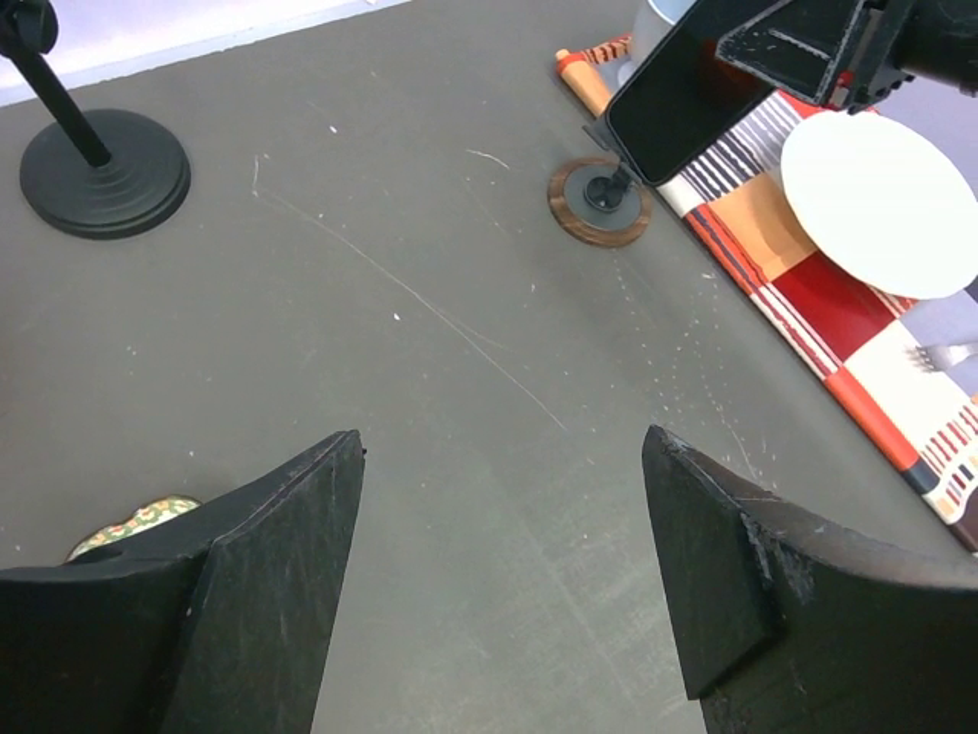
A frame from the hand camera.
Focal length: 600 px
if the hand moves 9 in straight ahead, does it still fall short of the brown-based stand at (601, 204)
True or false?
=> True.
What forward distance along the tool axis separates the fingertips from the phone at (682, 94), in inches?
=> About 12.9 in.
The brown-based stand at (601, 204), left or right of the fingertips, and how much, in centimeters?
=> 8.6 cm to the right.
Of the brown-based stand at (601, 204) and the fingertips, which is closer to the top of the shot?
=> The brown-based stand at (601, 204).
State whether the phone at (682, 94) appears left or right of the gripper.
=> Right.
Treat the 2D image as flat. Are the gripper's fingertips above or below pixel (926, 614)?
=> Above.
